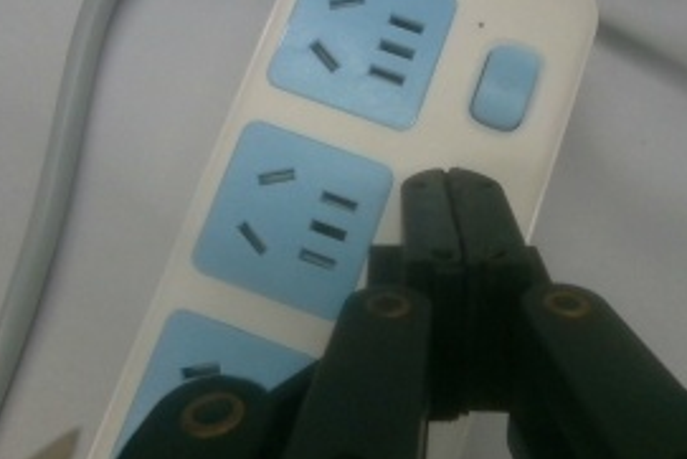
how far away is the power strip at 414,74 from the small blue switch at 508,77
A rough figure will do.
About 0.02 m.
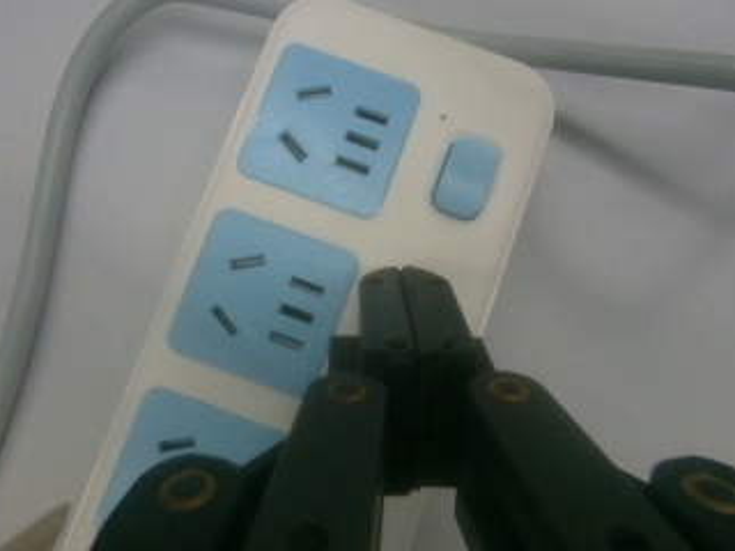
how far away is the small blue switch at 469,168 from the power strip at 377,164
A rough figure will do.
About 0.02 m.
